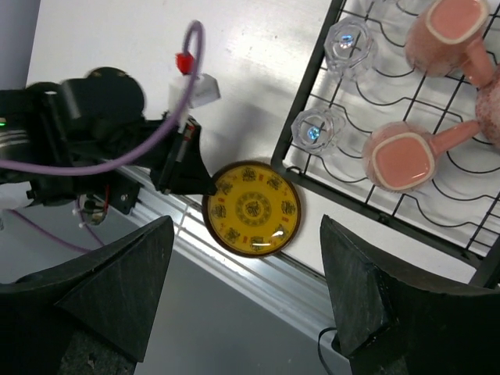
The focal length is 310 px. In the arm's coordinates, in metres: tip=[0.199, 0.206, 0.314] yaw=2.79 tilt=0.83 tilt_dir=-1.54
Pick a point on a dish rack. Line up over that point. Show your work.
Dish rack: at (451, 214)
Going straight down, the gripper lands at: (337, 176)
Offset right in the image ≈ 0.136 m
Offset up in the image ≈ -0.042 m
Image right, in the arm's axes = (cos(yaw), sin(yaw)) = (cos(2.79), sin(2.79)) = (-0.939, 0.344)
Image up, in the arm's axes = (-sin(yaw), cos(yaw)) = (-0.344, -0.939)
Move = offset right × image right + offset up × image up = 0.136 × (-0.939, 0.344) + (-0.042) × (-0.344, -0.939) = (-0.113, 0.086) m
Target = tip + move = (0.199, 0.206) + (-0.113, 0.086) = (0.086, 0.292) m
Distance to move = √((-0.113)² + 0.086²) = 0.142 m
Lined up before moving (within 0.02 m)? 0.142 ≥ 0.02, so no
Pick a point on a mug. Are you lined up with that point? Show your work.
Mug: at (445, 42)
Going straight down, the gripper lands at: (337, 176)
Offset right in the image ≈ 0.106 m
Offset up in the image ≈ 0.129 m
Image right, in the arm's axes = (cos(yaw), sin(yaw)) = (cos(2.79), sin(2.79)) = (-0.939, 0.344)
Image up, in the arm's axes = (-sin(yaw), cos(yaw)) = (-0.344, -0.939)
Move = offset right × image right + offset up × image up = 0.106 × (-0.939, 0.344) + 0.129 × (-0.344, -0.939) = (-0.144, -0.085) m
Target = tip + move = (0.199, 0.206) + (-0.144, -0.085) = (0.055, 0.121) m
Distance to move = √((-0.144)² + (-0.085)²) = 0.167 m
Lined up (within 0.02 m)? 0.167 ≥ 0.02, so no
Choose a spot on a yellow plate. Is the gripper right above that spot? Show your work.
Yellow plate: at (252, 215)
Going straight down, the gripper lands at: (337, 176)
Offset right in the image ≈ -0.127 m
Offset up in the image ≈ -0.065 m
Image right, in the arm's axes = (cos(yaw), sin(yaw)) = (cos(2.79), sin(2.79)) = (-0.939, 0.344)
Image up, in the arm's axes = (-sin(yaw), cos(yaw)) = (-0.344, -0.939)
Move = offset right × image right + offset up × image up = -0.127 × (-0.939, 0.344) + (-0.065) × (-0.344, -0.939) = (0.142, 0.017) m
Target = tip + move = (0.199, 0.206) + (0.142, 0.017) = (0.341, 0.223) m
Distance to move = √(0.142² + 0.017²) = 0.143 m
Lined up (within 0.02 m)? 0.143 ≥ 0.02, so no
